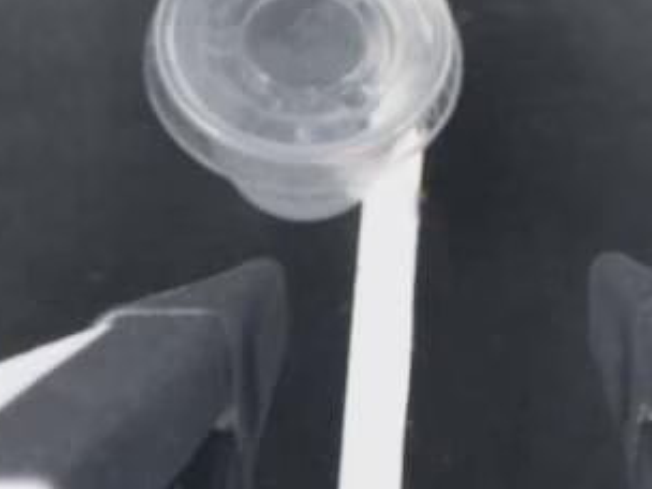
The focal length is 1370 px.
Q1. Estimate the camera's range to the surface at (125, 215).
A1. 22.6 cm

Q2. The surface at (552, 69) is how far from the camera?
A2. 24.0 cm

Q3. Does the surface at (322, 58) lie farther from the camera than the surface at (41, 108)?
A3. No

